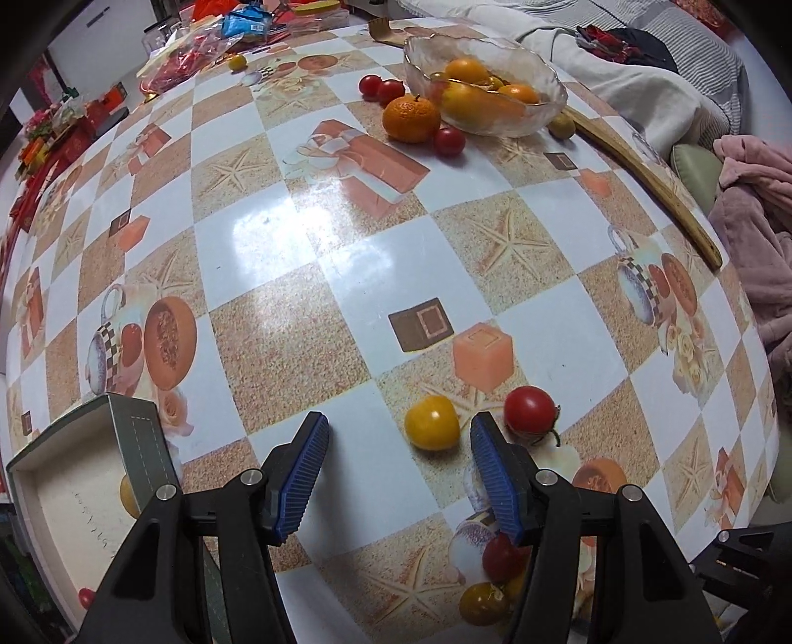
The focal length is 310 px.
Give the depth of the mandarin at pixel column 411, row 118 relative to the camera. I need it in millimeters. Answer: 150 millimeters
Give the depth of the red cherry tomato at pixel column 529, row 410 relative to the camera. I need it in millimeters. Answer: 113 millimeters
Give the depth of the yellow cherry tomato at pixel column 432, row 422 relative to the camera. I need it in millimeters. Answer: 115 millimeters
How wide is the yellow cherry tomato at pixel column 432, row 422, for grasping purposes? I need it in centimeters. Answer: 2.2 centimeters
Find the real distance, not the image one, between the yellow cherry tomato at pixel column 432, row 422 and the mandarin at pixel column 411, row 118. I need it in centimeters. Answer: 17.0 centimeters
